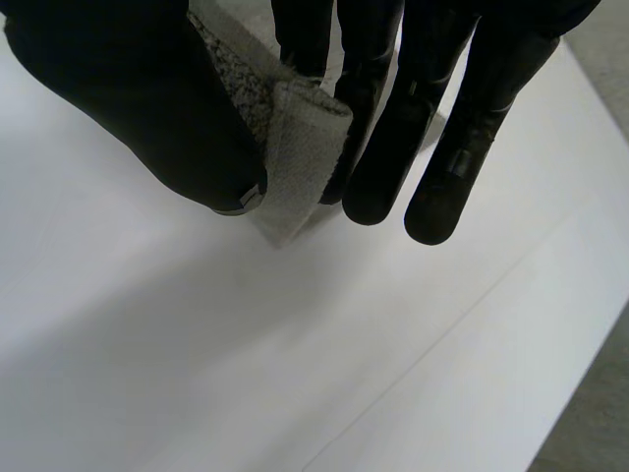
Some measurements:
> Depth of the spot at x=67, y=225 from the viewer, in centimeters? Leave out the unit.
23.0
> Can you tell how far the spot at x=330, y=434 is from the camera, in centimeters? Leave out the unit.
27.0
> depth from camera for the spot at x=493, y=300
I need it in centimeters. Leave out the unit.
35.6
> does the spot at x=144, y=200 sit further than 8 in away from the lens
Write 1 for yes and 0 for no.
1
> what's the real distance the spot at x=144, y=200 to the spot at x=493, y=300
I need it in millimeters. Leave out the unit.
308
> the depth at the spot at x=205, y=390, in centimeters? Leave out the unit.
24.3
